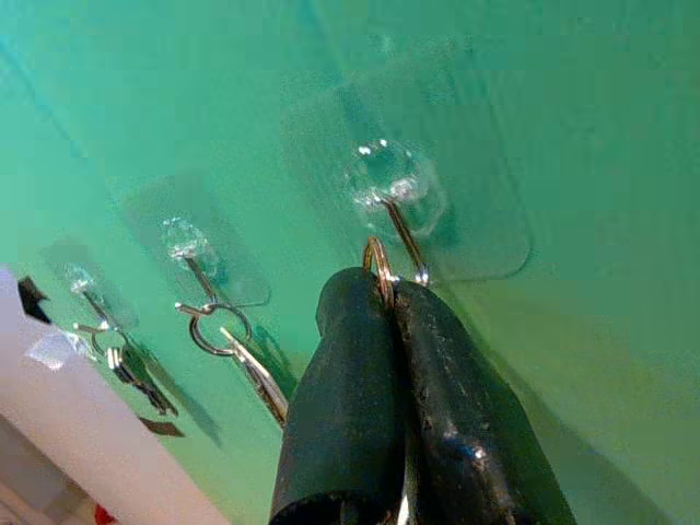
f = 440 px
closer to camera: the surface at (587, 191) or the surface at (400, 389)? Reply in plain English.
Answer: Closer: the surface at (400, 389)
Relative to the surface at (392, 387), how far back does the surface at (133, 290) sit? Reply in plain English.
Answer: It's 14.9 centimetres deeper.
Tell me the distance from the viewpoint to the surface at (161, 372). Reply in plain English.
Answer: It's 26.4 centimetres away.
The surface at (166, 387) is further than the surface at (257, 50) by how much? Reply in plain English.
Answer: Depth difference is 17.1 centimetres.
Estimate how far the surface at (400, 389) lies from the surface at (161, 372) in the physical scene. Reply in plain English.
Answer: I get 23.7 centimetres.
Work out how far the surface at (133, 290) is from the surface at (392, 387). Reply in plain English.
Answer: approx 18.5 centimetres
